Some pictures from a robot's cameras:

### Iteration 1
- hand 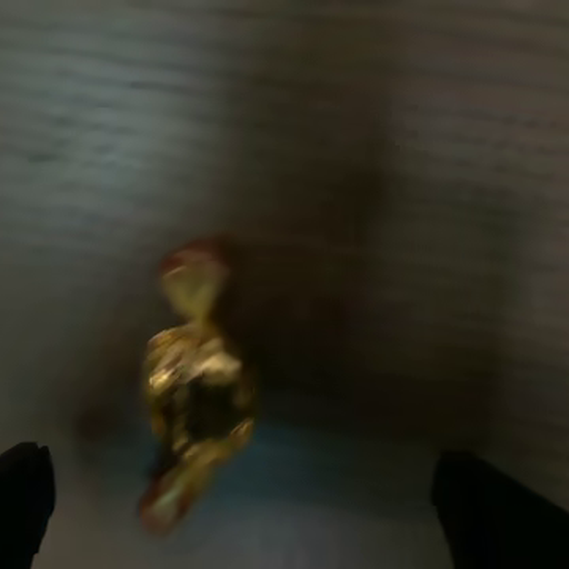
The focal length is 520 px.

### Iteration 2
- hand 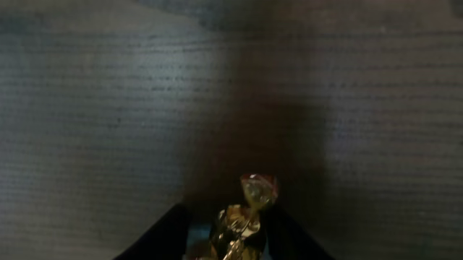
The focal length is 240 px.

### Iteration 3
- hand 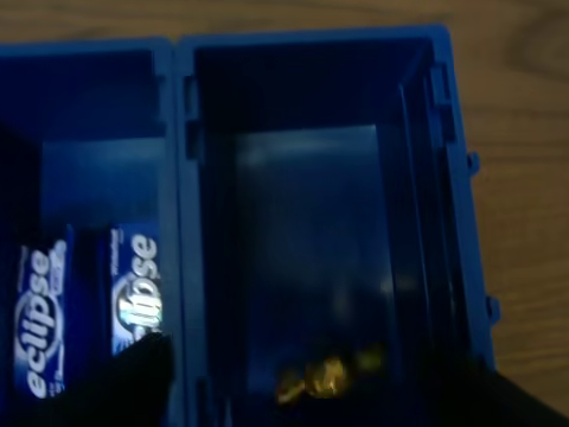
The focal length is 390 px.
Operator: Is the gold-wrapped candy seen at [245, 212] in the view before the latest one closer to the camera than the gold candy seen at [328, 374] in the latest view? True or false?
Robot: True
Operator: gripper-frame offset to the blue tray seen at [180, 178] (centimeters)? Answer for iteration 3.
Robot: 4.2 to the left, 2.4 up, 4.7 forward
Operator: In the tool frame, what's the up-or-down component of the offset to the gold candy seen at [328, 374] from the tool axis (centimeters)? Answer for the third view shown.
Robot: 8.0 down
